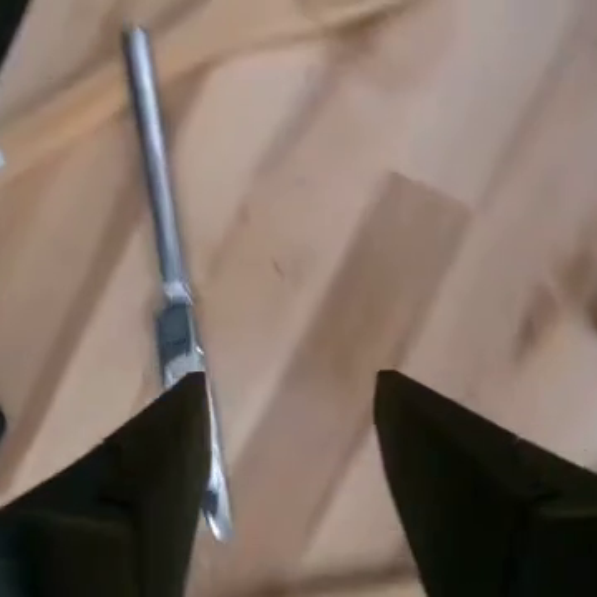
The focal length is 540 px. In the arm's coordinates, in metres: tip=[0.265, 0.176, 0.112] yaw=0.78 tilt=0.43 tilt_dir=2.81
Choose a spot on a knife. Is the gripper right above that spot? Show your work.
Knife: at (173, 299)
Where the gripper would land: (332, 348)
Gap right in the image ≈ -0.070 m
Gap up in the image ≈ 0.022 m
Image right, in the arm's axes = (cos(yaw), sin(yaw)) = (cos(0.78), sin(0.78)) = (0.711, 0.703)
Image up, in the arm's axes = (-sin(yaw), cos(yaw)) = (-0.703, 0.711)
Move = gap right × image right + gap up × image up = -0.070 × (0.711, 0.703) + 0.022 × (-0.703, 0.711) = (-0.065, -0.034) m
Goal = tip + move = (0.265, 0.176) + (-0.065, -0.034) = (0.200, 0.142) m
Length of the move = √((-0.065)² + (-0.034)²) = 0.073 m
Lined up (within 0.02 m)? 0.073 ≥ 0.02, so no
